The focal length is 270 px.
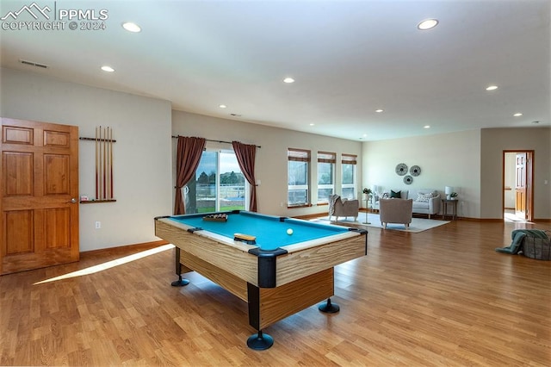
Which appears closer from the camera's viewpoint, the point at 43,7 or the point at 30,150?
the point at 43,7

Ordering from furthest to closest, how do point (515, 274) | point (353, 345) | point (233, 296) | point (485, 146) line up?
point (485, 146) > point (515, 274) > point (233, 296) > point (353, 345)

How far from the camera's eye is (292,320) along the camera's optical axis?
240 centimetres

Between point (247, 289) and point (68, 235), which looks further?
point (68, 235)

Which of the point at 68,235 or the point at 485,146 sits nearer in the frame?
the point at 68,235

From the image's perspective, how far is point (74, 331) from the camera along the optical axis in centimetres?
221

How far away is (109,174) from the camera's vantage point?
4.48 metres

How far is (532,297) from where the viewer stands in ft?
9.23

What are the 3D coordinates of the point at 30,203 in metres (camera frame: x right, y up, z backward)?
(-3.29, -0.27, -3.60)

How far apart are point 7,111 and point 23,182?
102 centimetres

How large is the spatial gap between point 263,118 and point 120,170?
3.32 m

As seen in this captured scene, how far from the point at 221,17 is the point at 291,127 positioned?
5.49 meters

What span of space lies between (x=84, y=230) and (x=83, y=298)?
71.8 inches

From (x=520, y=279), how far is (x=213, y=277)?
3728 millimetres

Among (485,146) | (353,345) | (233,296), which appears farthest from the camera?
(485,146)

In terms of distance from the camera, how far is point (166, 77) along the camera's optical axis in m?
3.86

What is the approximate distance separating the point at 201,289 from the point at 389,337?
200 cm

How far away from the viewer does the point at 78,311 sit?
253 cm

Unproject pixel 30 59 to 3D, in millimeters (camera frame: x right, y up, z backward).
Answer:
(-3046, 1536, -3326)

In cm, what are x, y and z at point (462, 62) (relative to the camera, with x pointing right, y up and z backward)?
(230, 148, -328)

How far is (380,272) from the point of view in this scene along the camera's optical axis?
3.59m

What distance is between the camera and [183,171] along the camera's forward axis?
569 cm

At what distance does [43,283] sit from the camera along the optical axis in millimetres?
3197
